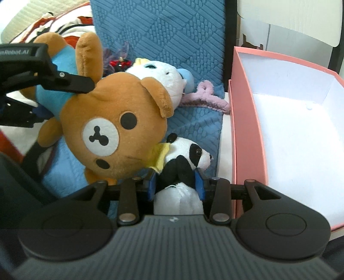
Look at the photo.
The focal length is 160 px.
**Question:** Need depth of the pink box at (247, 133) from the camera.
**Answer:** 170 mm

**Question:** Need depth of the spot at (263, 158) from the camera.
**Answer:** 110 mm

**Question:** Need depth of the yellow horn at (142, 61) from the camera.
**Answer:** 266 mm

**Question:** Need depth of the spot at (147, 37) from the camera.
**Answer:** 330 mm

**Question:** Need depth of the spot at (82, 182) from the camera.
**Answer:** 235 mm

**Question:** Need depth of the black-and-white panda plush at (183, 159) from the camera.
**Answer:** 125 mm

